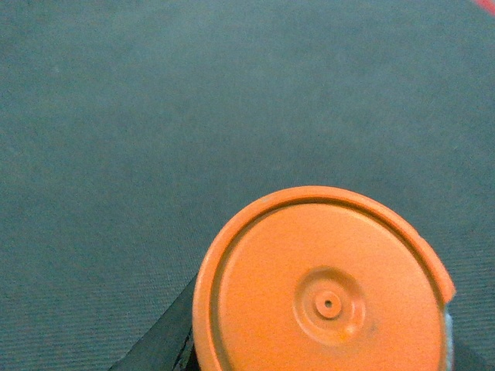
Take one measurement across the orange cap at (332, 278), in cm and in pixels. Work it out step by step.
True size ≈ 5.1 cm
Edges: (197, 278), (449, 278)
Size in the image = 449 - 197 = 252 px
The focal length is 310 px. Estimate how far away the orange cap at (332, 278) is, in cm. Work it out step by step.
Distance from the camera = focal length × true size / size in the image = 310 × 5.1 / 252 = 6.3 cm
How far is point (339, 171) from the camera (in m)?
0.264
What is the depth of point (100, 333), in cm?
18.7
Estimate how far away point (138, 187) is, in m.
0.260
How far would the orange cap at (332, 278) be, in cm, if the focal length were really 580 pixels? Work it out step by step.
Distance from the camera = focal length × true size / size in the image = 580 × 5.1 / 252 = 11.7 cm
